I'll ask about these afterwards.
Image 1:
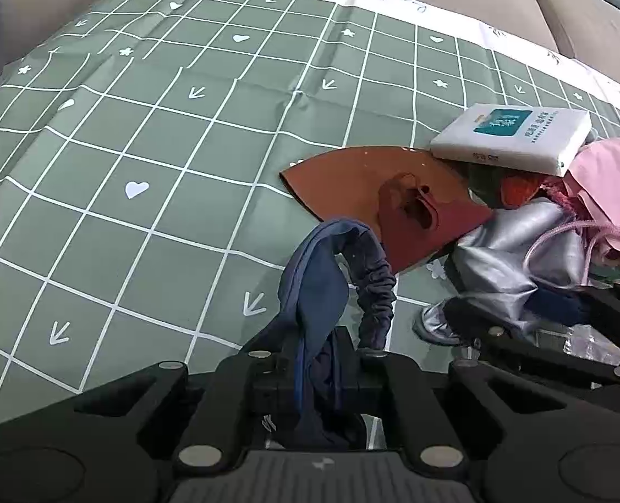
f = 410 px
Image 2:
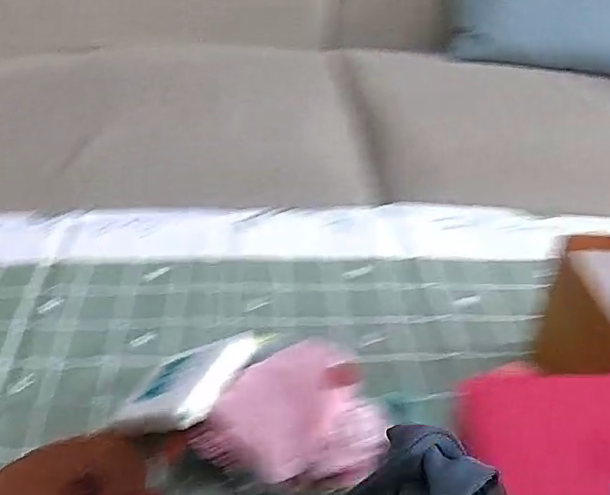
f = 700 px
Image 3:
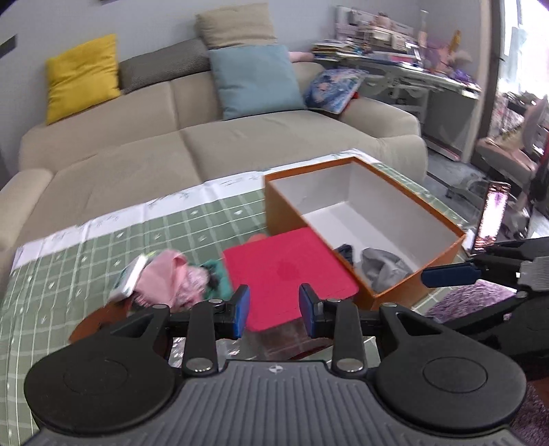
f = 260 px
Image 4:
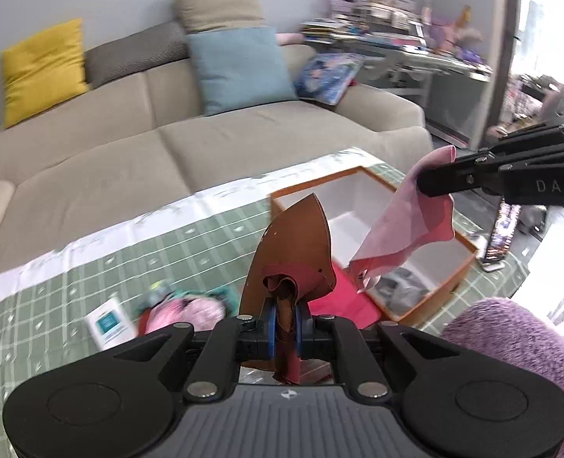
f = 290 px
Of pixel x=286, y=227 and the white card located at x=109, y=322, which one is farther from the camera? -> the white card located at x=109, y=322
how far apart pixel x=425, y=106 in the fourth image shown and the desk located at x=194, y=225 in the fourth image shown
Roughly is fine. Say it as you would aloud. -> two hundred twenty-four centimetres
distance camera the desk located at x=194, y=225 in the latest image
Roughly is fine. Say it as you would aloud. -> fifty-nine centimetres
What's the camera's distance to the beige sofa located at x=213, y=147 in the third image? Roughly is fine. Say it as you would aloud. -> eighty-four centimetres
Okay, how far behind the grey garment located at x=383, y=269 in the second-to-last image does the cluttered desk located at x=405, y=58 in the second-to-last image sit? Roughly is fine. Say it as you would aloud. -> sixty-three centimetres
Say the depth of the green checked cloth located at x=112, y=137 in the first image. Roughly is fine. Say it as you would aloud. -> twenty-five centimetres
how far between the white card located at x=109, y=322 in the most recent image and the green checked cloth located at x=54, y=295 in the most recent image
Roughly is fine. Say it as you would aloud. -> nineteen centimetres
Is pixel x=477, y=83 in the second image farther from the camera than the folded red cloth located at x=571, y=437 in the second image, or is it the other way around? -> pixel x=477, y=83 in the second image
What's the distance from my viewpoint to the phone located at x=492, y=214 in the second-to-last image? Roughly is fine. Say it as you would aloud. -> thirty-six centimetres
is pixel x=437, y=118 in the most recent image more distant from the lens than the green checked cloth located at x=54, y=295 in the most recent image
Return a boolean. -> true
